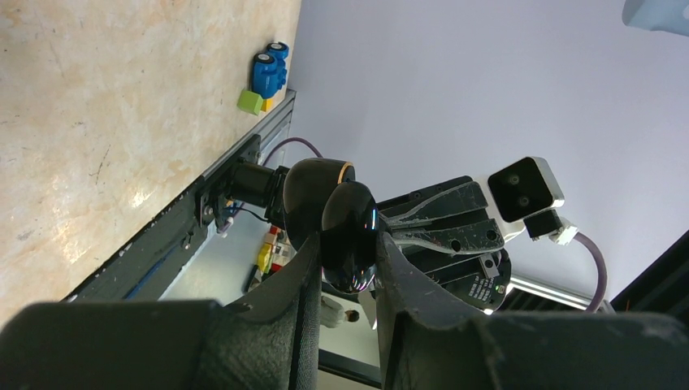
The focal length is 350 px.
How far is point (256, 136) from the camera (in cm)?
59.3
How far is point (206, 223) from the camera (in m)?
0.491
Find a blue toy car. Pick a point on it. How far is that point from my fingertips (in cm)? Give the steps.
Where the fingertips would meet: at (350, 240), depth ≈ 14.9 cm
Blue toy car: at (269, 77), depth ≈ 49.7 cm
Forward = object depth − fingertip depth = 49.7 − 14.9 = 34.8 cm
Right of the fingertips ≈ -11.5 cm
Down from the fingertips ≈ -18.6 cm
Distance = √(forward² + right² + down²) = √(34.8² + (-11.5)² + (-18.6)²) = 41.1 cm
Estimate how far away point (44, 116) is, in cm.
20.7
